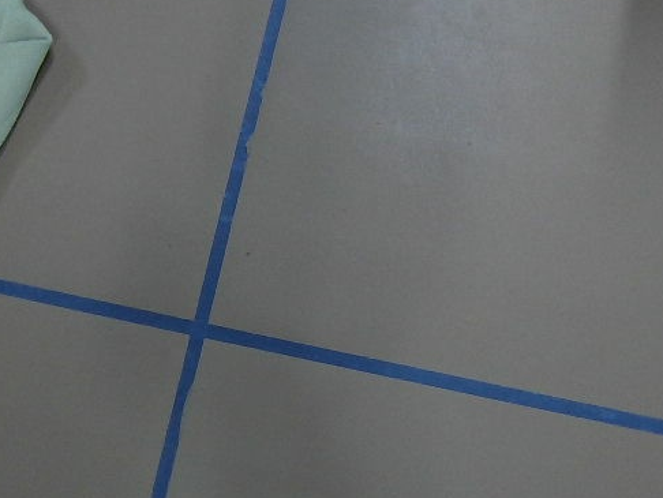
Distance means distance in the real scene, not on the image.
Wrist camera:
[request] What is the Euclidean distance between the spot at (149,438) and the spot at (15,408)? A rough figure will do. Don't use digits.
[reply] nine centimetres
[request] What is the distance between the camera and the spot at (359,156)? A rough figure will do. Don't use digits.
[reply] forty-four centimetres
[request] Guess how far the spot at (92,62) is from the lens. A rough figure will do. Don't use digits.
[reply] forty-five centimetres
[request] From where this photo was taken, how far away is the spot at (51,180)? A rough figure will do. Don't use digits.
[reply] forty-five centimetres
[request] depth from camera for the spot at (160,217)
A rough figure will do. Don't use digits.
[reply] forty-four centimetres
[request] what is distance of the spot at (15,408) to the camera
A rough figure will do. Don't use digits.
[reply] forty-three centimetres
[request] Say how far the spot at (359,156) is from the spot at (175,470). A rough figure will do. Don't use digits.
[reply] twenty-five centimetres
